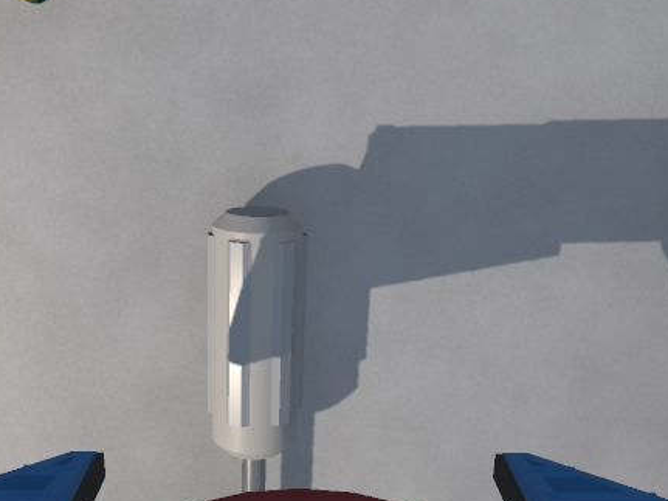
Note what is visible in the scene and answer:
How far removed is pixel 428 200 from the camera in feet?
0.567

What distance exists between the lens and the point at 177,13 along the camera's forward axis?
0.159 m

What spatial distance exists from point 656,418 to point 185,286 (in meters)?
0.127

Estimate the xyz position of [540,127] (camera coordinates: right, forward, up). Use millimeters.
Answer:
(48, 171, 29)

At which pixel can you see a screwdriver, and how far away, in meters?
[256,334], 0.154 meters

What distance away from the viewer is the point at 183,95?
16.3 centimetres

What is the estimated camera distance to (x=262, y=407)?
15.8 centimetres

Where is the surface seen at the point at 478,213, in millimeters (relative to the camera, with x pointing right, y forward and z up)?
(35, 174, 9)

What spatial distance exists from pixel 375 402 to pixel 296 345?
0.033m

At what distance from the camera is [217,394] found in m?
0.162

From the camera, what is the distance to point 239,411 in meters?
0.157

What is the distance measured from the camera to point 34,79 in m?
0.159

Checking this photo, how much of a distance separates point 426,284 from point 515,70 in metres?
0.054

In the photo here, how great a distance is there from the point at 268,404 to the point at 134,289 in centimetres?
4.4

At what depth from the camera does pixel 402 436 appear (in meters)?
0.186
